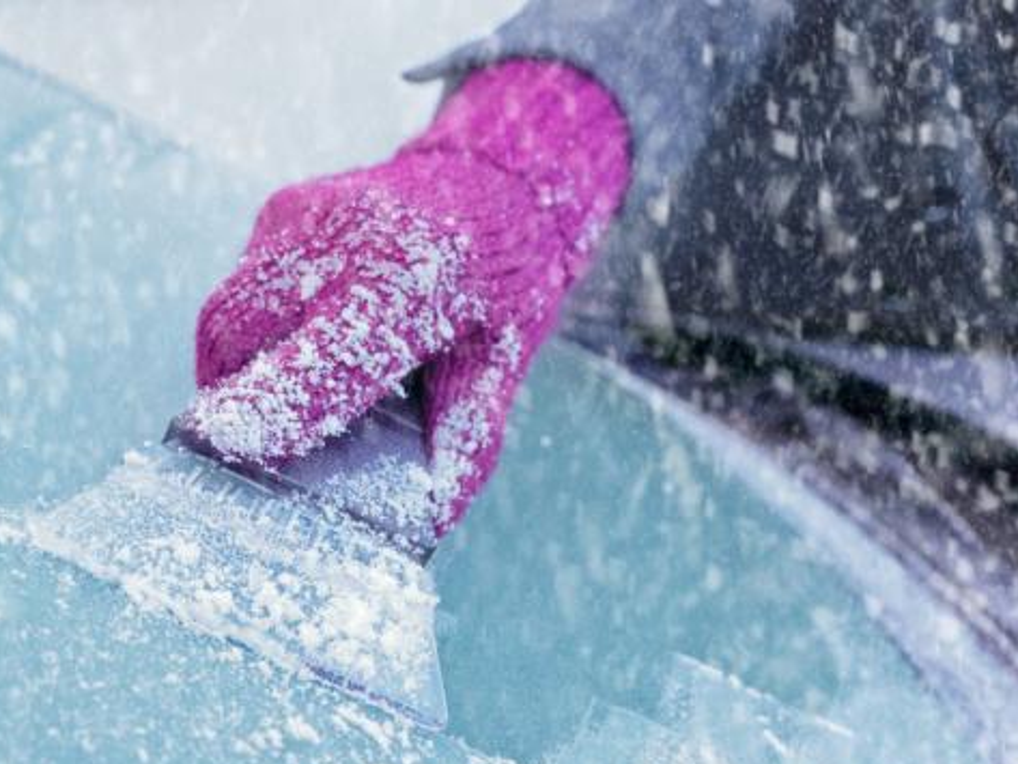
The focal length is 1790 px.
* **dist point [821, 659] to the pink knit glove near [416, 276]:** 0.171 m
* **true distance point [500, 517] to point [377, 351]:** 0.111 m
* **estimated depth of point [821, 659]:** 0.521 m
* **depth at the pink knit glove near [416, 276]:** 0.461 m
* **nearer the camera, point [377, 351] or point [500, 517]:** point [377, 351]
